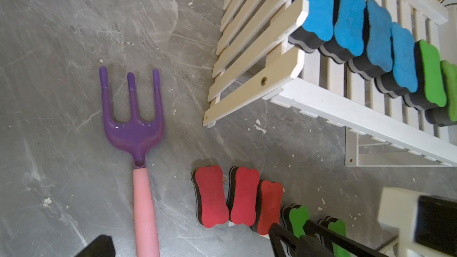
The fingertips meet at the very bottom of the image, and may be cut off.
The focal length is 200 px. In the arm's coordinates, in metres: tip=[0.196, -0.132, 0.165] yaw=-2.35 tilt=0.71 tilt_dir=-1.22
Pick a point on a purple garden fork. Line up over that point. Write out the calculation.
Purple garden fork: at (143, 208)
Where the gripper would land: (157, 200)
Offset right in the picture ≈ -0.018 m
Offset up in the picture ≈ -0.006 m
Picture right, in the arm's axes = (cos(yaw), sin(yaw)) = (cos(-2.35), sin(-2.35)) = (-0.703, -0.711)
Picture up, in the arm's axes = (-sin(yaw), cos(yaw)) = (0.711, -0.703)
Move = offset right × picture right + offset up × picture up = -0.018 × (-0.703, -0.711) + (-0.006) × (0.711, -0.703) = (0.008, 0.017) m
New position = tip + move = (0.196, -0.132) + (0.008, 0.017) = (0.204, -0.115) m
Distance to move = √(0.008² + 0.017²) = 0.019 m
Lined up already (within 0.02 m)? 0.019 < 0.02, so yes
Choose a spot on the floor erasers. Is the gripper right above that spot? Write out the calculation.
Floor erasers: at (243, 196)
Where the gripper would land: (157, 200)
Offset right in the picture ≈ 0.111 m
Offset up in the picture ≈ 0.001 m
Picture right, in the arm's axes = (cos(yaw), sin(yaw)) = (cos(-2.35), sin(-2.35)) = (-0.703, -0.711)
Picture up, in the arm's axes = (-sin(yaw), cos(yaw)) = (0.711, -0.703)
Move = offset right × picture right + offset up × picture up = 0.111 × (-0.703, -0.711) + 0.001 × (0.711, -0.703) = (-0.077, -0.080) m
New position = tip + move = (0.196, -0.132) + (-0.077, -0.080) = (0.119, -0.212) m
Distance to move = √((-0.077)² + (-0.080)²) = 0.111 m
Lined up (within 0.02 m)? 0.111 ≥ 0.02, so no
